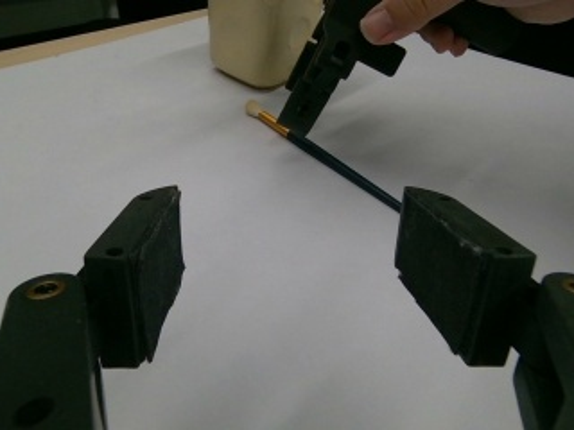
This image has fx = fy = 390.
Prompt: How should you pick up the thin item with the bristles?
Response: Grip it gently by its dark handle and keep clear of the bristles.

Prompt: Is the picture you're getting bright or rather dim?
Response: It's rather dim, with soft shadows on the white surface.

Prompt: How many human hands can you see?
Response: I can see one human hand.

Prompt: Of the brush at 334,165 and the point at 287,316, which sits deeper in the scene?
Response: the brush at 334,165

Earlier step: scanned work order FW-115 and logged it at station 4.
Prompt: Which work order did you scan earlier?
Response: FW-115

Prompt: Are the camera and the point at 69,165 more than 150 mm apart?
Response: yep

Prompt: Could you check which is nearer to the camera, the spot at 266,42 or the point at 135,146?
Response: the point at 135,146

